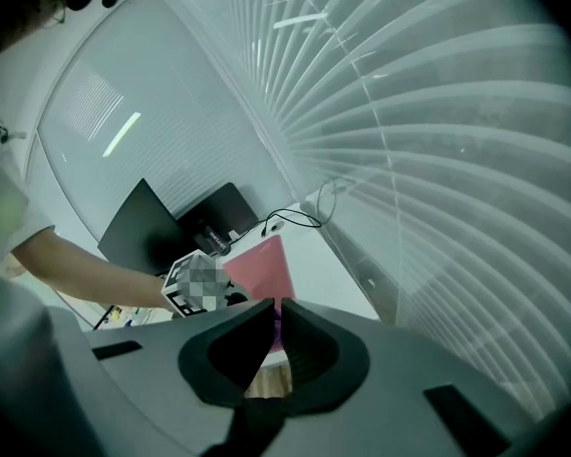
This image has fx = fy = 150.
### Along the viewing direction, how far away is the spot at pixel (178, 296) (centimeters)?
~17.9 cm

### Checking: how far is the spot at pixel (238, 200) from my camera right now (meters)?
~0.649 m

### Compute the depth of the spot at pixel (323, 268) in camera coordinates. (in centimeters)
~34.8 cm

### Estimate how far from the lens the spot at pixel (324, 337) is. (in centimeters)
~6.2 cm

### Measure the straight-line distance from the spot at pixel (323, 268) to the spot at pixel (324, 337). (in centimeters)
~29.8 cm

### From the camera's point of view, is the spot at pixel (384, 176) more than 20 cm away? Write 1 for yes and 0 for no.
0

